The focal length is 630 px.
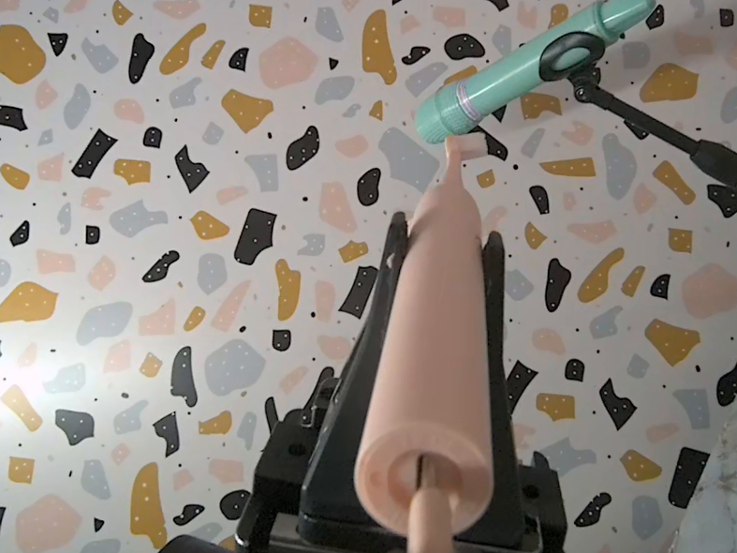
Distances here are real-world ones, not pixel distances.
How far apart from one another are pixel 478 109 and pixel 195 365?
0.38m

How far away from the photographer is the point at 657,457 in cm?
62.6

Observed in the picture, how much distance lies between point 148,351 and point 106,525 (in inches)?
6.41

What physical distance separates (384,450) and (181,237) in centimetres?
61.3

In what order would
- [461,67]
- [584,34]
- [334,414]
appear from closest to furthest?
[334,414], [584,34], [461,67]

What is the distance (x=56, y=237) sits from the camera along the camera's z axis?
2.293 feet

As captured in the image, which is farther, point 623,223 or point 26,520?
point 26,520

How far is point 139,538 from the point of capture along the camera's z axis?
26.79 inches

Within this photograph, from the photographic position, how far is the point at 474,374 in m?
0.12

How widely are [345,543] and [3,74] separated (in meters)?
0.70

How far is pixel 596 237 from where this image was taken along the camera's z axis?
2.089ft

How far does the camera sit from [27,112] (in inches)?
27.80

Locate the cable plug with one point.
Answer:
(430, 522)

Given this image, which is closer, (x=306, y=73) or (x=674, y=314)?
(x=674, y=314)

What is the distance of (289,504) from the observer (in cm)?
20.7

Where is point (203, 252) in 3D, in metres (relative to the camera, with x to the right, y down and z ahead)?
(-0.169, -0.026, 0.684)

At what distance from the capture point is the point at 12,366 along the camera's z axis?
0.70 m

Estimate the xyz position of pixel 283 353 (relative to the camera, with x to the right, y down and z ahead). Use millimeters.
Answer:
(-84, 72, 672)
